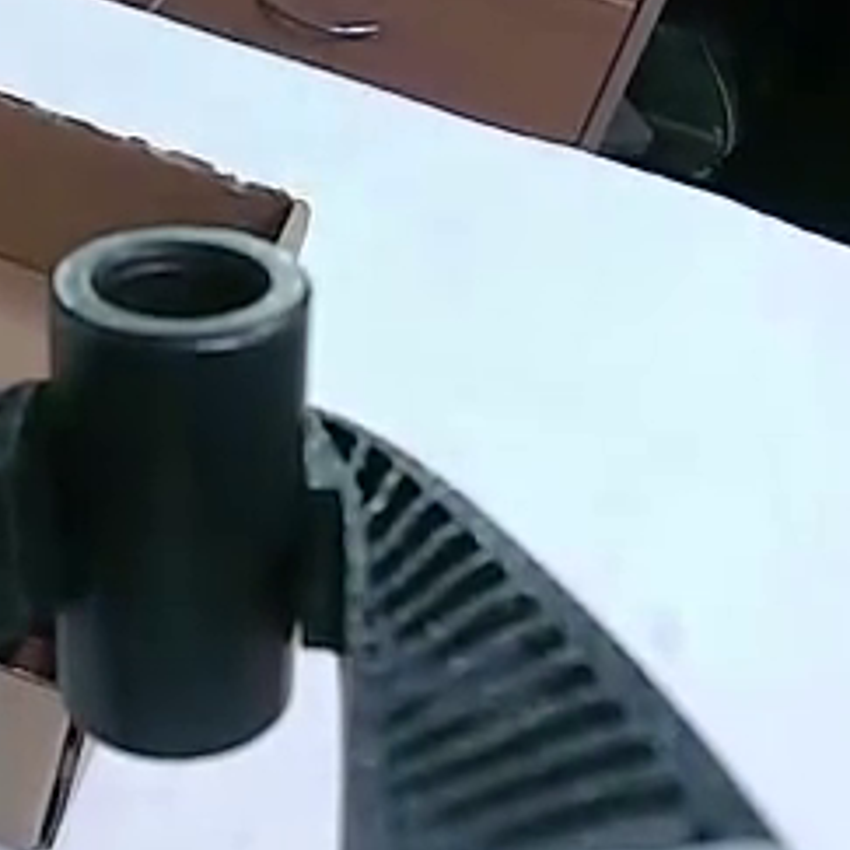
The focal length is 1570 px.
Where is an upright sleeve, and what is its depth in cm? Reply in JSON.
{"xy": [180, 386], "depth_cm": 12.8}
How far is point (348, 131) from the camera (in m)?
0.550
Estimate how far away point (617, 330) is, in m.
0.488
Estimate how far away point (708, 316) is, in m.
0.507
